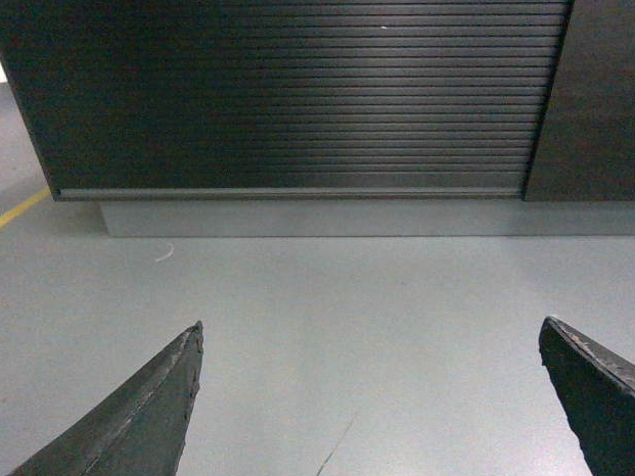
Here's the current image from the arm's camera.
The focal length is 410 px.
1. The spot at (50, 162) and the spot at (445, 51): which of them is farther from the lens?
the spot at (50, 162)
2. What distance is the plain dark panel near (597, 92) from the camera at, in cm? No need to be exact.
96 centimeters
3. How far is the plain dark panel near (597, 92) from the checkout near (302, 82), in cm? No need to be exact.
71 centimeters
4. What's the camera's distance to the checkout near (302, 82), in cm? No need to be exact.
102 centimeters
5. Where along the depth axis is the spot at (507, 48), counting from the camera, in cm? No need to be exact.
95 centimeters
